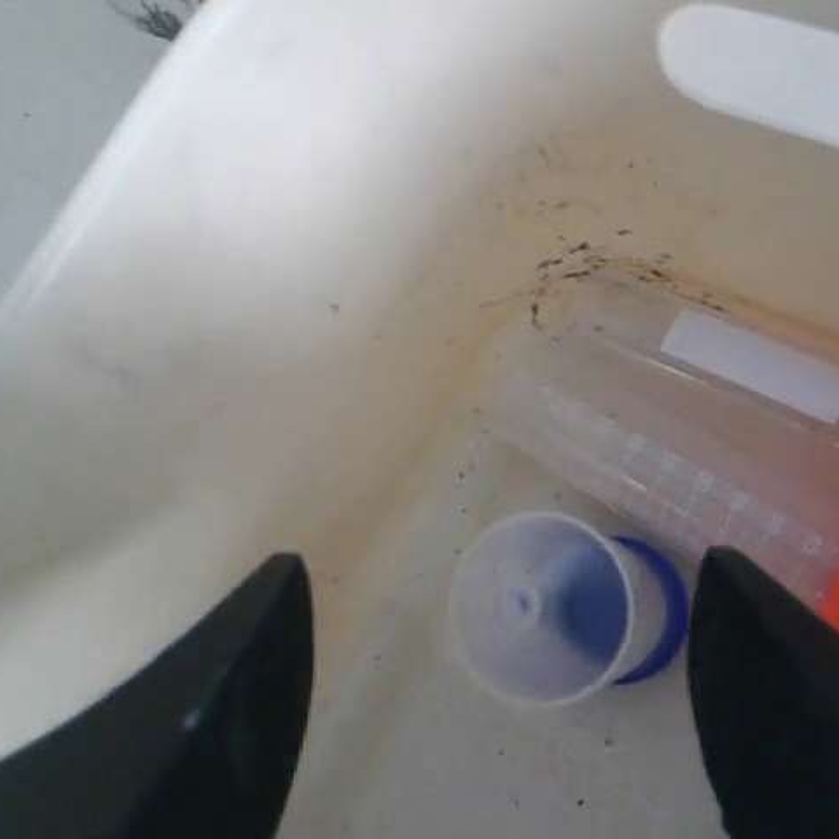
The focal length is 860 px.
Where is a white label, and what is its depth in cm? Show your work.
Pixel: (804, 383)
Edges: (747, 389), (769, 339)
Size in pixels = √((769 - 747)² + (389 - 339)²) = 55 px
Physical size ≈ 1.5 cm
Depth = focal length · physical size / size in pixels = 860 · 1.5 / 55 = 23.5 cm
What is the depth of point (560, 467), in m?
0.237
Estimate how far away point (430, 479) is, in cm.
24.6
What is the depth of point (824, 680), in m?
0.085
